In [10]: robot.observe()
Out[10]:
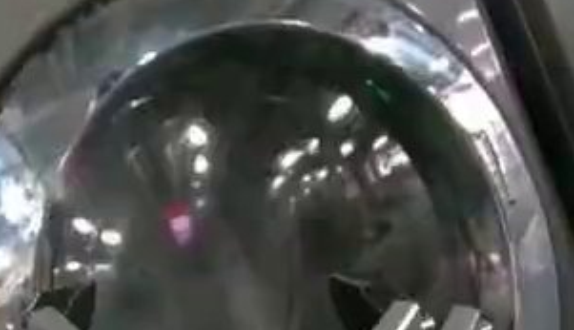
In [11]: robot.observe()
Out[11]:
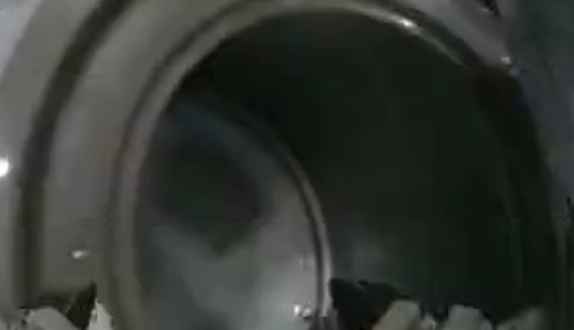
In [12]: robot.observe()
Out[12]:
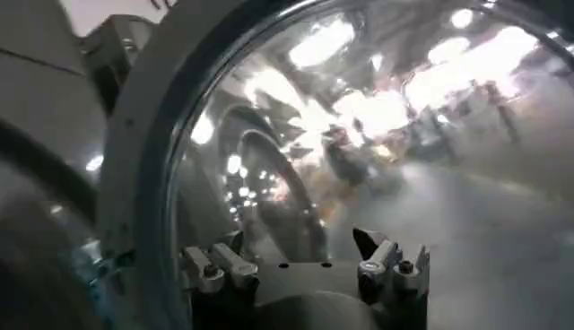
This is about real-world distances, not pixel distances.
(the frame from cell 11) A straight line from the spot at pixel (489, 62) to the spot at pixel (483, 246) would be 172 millimetres long.
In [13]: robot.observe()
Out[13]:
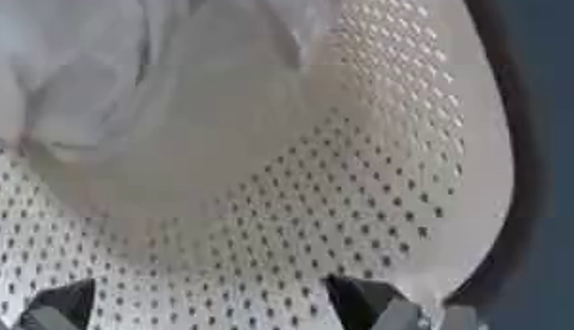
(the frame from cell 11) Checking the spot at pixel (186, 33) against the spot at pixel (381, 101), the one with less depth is the spot at pixel (186, 33).
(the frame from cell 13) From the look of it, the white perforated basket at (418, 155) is 336 millimetres from the camera.
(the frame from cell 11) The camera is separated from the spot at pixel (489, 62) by 593 millimetres.
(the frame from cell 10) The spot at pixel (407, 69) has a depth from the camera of 596 millimetres.
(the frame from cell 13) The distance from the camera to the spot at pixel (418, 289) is 308 millimetres.
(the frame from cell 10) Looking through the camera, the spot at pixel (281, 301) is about 560 millimetres away.
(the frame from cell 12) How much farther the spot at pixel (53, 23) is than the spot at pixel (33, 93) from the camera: 68 millimetres.
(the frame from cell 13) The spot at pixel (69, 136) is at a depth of 364 millimetres.
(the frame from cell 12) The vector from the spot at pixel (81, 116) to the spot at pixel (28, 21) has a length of 121 millimetres.
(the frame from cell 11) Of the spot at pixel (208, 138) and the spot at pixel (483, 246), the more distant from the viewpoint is the spot at pixel (483, 246).
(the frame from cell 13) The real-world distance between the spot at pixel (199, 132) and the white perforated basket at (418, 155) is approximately 140 millimetres.
